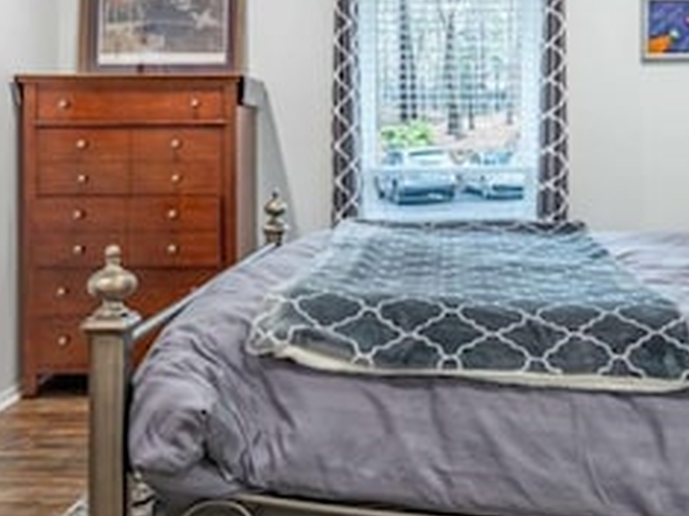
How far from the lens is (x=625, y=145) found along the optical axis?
14.0 ft

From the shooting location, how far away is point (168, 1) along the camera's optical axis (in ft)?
14.6

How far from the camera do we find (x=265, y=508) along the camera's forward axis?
1834 millimetres

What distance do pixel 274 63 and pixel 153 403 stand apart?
9.68ft

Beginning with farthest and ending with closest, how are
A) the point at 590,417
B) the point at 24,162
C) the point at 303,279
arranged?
the point at 24,162
the point at 303,279
the point at 590,417

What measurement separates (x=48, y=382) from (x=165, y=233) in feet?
3.22

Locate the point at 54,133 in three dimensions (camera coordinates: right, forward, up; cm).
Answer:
(-125, 406, 56)

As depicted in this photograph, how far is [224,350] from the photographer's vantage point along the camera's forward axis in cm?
183

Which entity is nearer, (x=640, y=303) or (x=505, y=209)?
(x=640, y=303)

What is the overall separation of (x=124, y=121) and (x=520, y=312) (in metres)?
2.62

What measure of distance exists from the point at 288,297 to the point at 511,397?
52cm

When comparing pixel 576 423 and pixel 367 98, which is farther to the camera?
pixel 367 98

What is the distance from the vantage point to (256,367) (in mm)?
1815

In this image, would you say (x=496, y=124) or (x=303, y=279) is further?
(x=496, y=124)

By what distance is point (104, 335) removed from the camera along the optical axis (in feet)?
5.74

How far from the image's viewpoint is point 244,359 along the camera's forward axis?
1.82m

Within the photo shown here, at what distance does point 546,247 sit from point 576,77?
1.69 meters

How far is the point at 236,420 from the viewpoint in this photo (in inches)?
70.6

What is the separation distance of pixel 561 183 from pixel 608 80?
1.87 ft

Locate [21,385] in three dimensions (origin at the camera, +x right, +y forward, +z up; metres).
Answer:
(-1.42, 4.30, -0.55)

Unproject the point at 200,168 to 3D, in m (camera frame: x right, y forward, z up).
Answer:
(-0.61, 3.99, 0.40)

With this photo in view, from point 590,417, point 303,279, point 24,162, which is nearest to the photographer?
point 590,417

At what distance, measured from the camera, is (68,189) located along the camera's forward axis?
4.08 metres
